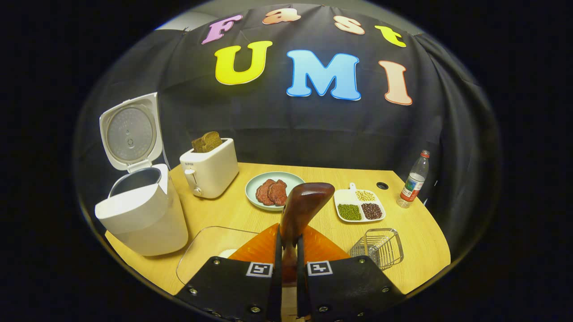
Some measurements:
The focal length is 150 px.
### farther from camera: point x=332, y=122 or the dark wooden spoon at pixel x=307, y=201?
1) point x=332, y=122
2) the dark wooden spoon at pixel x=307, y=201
1)

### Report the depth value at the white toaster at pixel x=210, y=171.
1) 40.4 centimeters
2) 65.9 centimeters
1)

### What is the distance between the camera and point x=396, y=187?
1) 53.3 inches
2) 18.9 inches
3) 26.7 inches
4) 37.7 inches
2)

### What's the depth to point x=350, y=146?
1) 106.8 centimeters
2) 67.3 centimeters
2)

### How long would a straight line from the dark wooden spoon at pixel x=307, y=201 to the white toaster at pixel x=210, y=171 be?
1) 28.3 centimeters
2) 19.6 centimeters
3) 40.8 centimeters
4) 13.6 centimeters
3)

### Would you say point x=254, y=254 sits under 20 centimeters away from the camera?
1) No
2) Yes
2)

